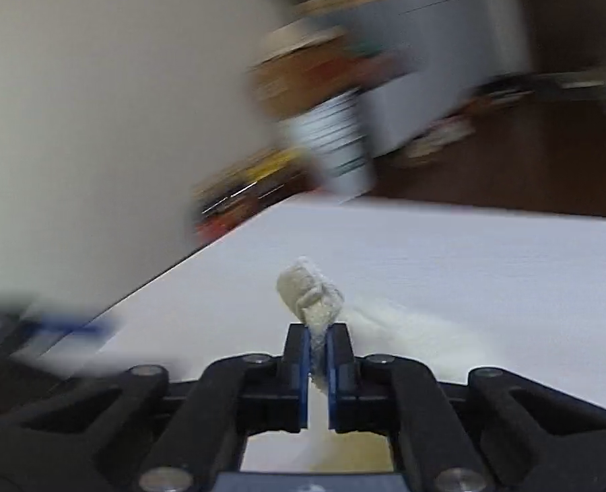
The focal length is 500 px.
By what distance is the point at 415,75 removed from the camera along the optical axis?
2.429 m

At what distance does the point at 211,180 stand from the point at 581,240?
183.2cm

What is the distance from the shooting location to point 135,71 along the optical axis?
69.99 inches

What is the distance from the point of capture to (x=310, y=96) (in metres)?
2.034

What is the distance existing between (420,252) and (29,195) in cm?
157.8

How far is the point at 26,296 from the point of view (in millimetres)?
1601

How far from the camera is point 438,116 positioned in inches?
102.70

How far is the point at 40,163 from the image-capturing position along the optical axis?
1579mm

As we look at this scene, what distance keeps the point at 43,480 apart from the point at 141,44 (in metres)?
1.995

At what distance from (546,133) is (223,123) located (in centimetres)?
157.1

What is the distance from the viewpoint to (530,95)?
2861 mm

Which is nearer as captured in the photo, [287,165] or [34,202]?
[34,202]

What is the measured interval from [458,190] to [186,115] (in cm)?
117.2

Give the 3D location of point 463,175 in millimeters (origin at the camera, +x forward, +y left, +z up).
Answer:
(2137, -714, 310)

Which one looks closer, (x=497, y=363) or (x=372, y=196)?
(x=497, y=363)

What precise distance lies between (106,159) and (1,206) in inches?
17.16

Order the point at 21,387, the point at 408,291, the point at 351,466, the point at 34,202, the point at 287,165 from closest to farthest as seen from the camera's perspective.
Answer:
the point at 21,387, the point at 351,466, the point at 408,291, the point at 34,202, the point at 287,165

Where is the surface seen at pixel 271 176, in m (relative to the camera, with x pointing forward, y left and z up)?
(1.936, 0.122, 0.271)

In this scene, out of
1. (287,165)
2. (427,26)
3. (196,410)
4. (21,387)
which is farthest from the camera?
(427,26)

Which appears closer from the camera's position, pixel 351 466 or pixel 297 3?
pixel 351 466

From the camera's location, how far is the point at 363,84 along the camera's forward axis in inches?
86.87

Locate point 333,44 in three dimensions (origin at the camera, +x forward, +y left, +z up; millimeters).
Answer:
(2079, -133, 886)

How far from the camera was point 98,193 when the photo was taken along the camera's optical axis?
5.742ft
